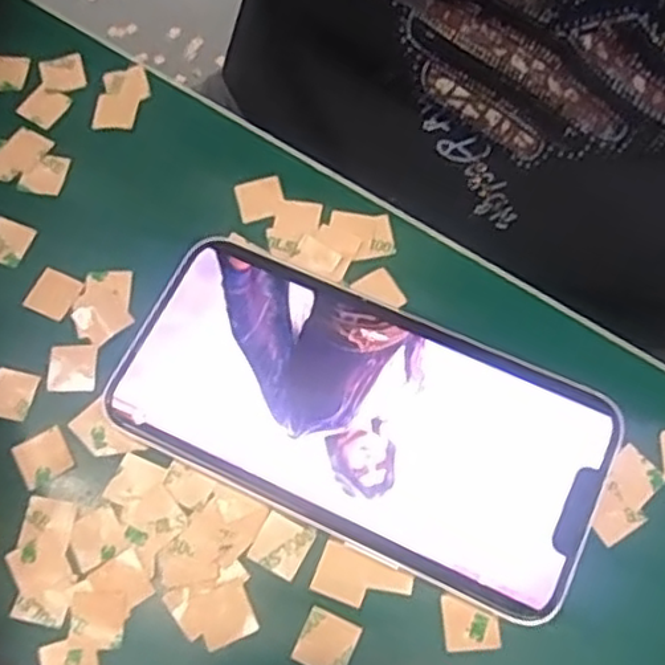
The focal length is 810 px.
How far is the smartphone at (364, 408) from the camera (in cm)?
24.4
